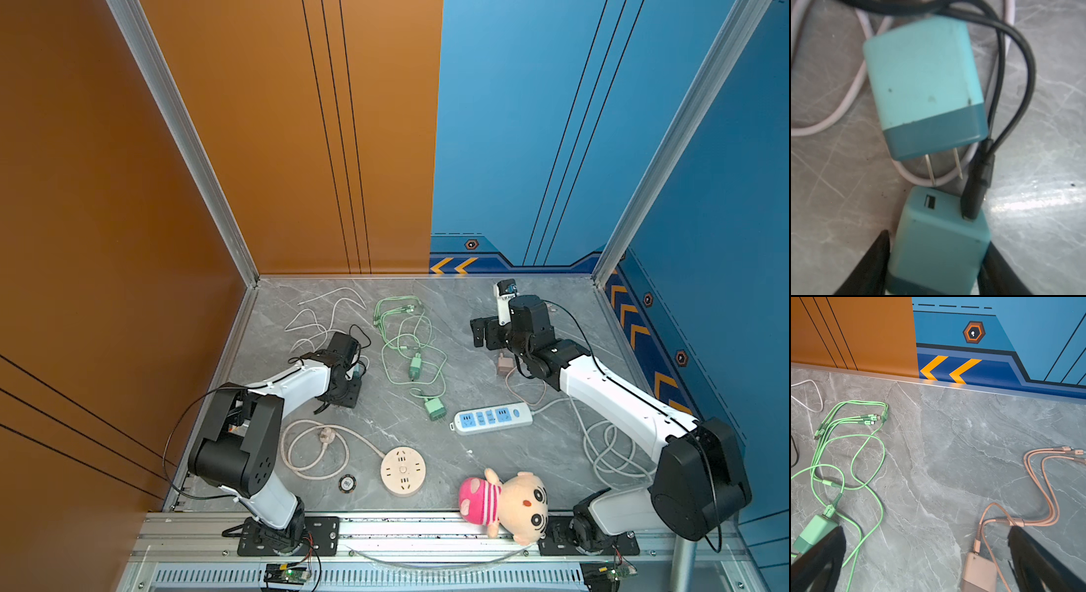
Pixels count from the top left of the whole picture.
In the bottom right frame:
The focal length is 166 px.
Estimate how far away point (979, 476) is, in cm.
31.3
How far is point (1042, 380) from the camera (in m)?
0.411
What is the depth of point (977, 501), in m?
0.290
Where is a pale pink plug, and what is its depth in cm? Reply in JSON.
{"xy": [980, 572], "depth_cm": 22.0}
